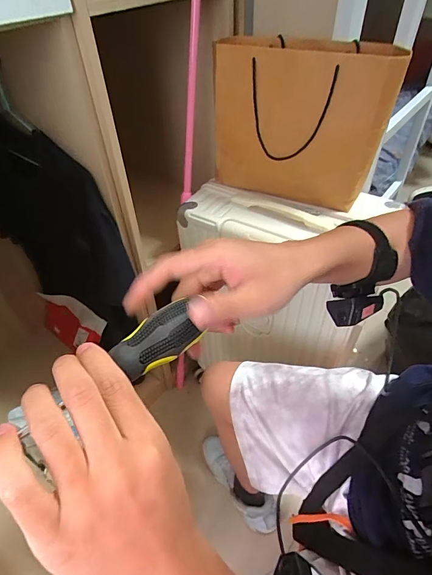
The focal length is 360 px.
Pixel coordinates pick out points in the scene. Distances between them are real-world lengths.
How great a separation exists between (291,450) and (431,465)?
0.23 m

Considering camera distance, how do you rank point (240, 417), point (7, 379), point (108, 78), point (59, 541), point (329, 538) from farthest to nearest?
point (7, 379), point (108, 78), point (240, 417), point (329, 538), point (59, 541)

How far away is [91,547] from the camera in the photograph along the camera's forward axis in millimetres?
166

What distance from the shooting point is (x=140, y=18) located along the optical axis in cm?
56.8

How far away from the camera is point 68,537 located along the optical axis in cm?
16.4

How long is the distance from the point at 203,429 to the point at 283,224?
679 millimetres

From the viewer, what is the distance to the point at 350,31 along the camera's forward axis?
2.147 feet

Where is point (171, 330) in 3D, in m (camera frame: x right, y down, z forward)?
(-0.029, 0.028, 0.229)

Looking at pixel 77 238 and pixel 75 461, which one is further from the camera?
pixel 77 238

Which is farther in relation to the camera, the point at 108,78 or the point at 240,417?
the point at 108,78

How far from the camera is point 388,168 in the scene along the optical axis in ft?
4.45

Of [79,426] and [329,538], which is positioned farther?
[329,538]

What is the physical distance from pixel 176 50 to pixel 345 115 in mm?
378

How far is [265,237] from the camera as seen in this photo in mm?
682

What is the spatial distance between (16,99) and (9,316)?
2.541 feet

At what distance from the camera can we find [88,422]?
0.18m

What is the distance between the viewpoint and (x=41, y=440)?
16.8 centimetres

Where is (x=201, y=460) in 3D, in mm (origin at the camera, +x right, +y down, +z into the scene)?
(-41, 499, 1024)

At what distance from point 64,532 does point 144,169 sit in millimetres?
996

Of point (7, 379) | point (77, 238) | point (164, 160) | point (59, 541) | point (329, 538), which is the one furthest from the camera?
point (7, 379)

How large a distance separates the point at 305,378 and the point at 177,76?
71.4 cm

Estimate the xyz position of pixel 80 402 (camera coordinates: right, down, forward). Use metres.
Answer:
(-0.069, 0.058, 0.179)

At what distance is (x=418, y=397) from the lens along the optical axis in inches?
19.23
